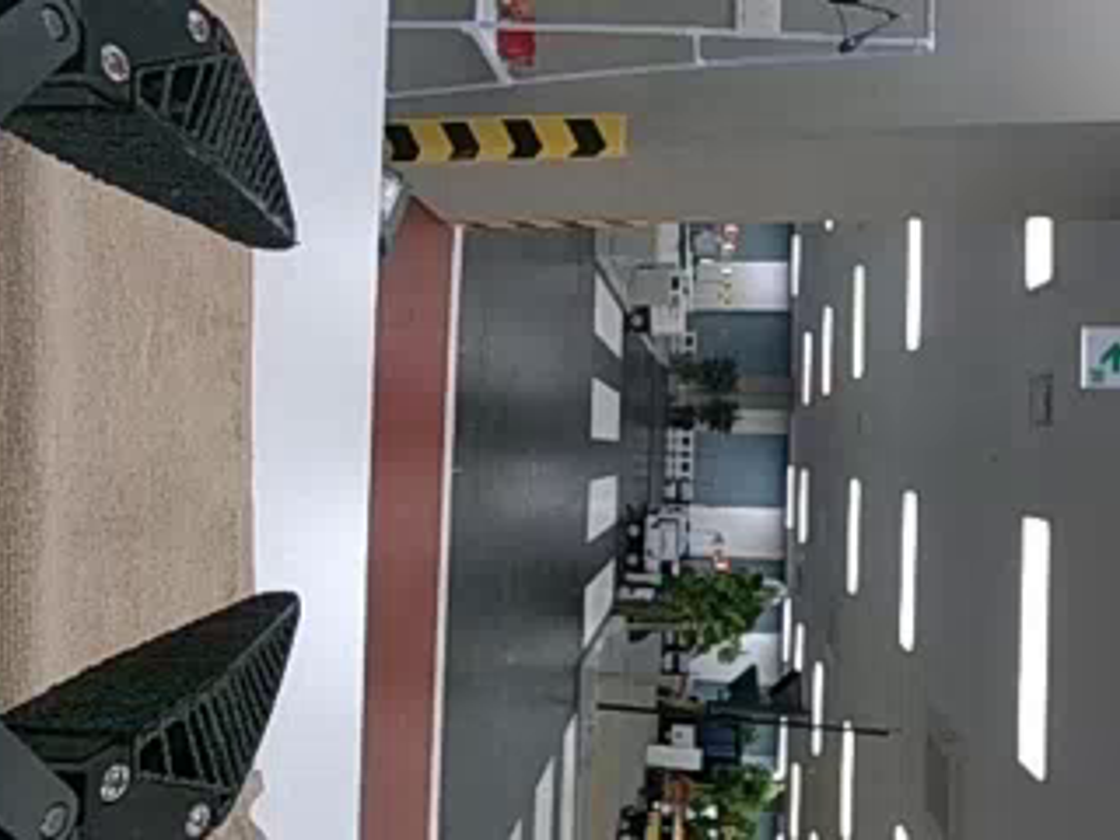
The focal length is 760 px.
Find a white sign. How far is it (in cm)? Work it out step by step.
Location: (1114, 344)
Endpoints: (1116, 327), (1116, 390)
Apparent size = 390 − 327 = 63 px
Actual size ≈ 23.0 cm
Distance from the camera = focal length × actual size ÷ apparent size = 760 × 23.0 ÷ 63 = 277.5 cm
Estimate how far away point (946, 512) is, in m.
5.22
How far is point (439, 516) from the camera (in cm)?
312.8
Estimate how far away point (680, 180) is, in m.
2.44
